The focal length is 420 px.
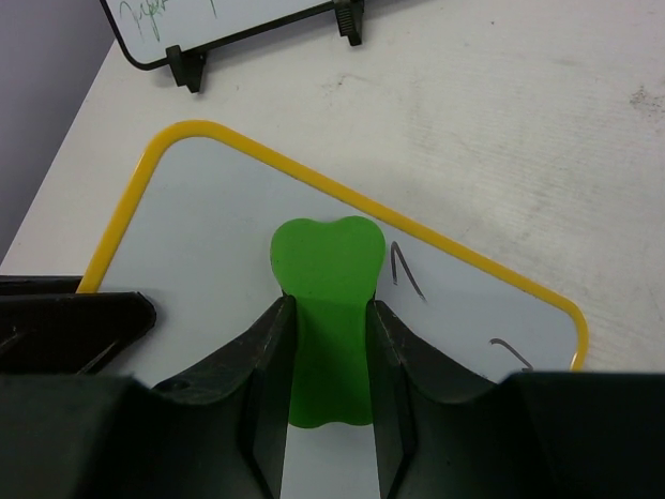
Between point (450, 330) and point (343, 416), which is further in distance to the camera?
point (450, 330)

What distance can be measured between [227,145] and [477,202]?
0.16 meters

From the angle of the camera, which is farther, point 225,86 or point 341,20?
point 225,86

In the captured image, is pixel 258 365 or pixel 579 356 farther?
pixel 579 356

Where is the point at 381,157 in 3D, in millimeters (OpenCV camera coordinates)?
(34, -62, 288)

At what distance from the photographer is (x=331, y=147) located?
0.30 meters

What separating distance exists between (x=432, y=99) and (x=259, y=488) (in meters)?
0.27

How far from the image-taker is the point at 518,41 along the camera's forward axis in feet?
0.88

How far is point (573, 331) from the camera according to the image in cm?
20.8

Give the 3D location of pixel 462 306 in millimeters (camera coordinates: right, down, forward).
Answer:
(52, 23, 170)

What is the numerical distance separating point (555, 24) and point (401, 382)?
11.06 inches

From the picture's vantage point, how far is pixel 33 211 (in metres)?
0.43

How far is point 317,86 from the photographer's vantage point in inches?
12.75

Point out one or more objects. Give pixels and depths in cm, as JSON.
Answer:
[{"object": "green eraser", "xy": [326, 316], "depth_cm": 14.3}]

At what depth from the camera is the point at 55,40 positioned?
17.48 inches

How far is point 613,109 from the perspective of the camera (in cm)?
23.8

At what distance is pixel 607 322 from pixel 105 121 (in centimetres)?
45.0

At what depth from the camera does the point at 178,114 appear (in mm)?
377
